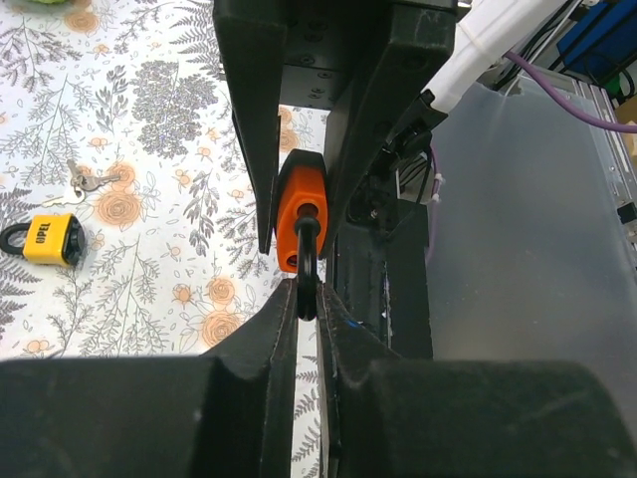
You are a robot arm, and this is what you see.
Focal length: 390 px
The point at (175, 141) has a depth from the camera of forty-seven centimetres.
The point at (172, 163) has a depth from the camera of forty-five centimetres.
The point at (525, 195) has a depth from the camera of sixty-one centimetres.
The point at (613, 140) has a depth from the camera of seventy-four centimetres.
The point at (521, 104) has a depth from the camera of seventy centimetres.
The point at (565, 145) has a depth from the camera of sixty-nine centimetres.
Seen from the camera, the point at (393, 29) lies at a depth of twelve centimetres.
